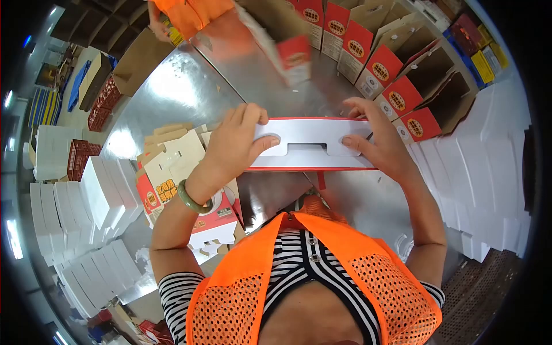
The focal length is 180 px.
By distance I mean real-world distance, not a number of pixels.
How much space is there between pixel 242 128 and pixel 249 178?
14.19 inches

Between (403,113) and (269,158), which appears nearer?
(269,158)

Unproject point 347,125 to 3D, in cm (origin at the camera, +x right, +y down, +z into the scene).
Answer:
(13.9, -7.5, 27.0)

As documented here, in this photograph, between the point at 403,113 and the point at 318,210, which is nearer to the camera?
the point at 403,113

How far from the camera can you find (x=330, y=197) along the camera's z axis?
1.833ft

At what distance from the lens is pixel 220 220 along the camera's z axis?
52.1cm

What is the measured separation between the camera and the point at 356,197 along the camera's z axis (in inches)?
21.37

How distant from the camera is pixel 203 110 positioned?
25.34 inches

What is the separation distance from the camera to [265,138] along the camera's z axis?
0.282 metres

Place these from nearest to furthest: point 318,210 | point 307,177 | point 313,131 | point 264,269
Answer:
point 264,269
point 313,131
point 318,210
point 307,177

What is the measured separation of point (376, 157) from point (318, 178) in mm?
334

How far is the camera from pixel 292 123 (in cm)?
28.9

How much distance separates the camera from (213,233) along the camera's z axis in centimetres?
53.5

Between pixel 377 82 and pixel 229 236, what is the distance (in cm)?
66.1

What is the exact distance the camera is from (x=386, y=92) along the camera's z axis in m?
0.366

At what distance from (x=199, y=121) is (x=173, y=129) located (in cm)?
13.5

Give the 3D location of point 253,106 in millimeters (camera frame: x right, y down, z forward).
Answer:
(-19, -97, 255)

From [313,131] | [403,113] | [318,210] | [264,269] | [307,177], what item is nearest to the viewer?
[264,269]

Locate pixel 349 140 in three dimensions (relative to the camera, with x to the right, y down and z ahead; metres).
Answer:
(0.139, -0.048, 0.265)

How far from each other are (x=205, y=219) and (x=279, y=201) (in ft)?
0.829

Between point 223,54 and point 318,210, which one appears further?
point 223,54

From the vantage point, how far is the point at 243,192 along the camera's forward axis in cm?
61.0

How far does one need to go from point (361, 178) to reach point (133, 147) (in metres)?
2.149
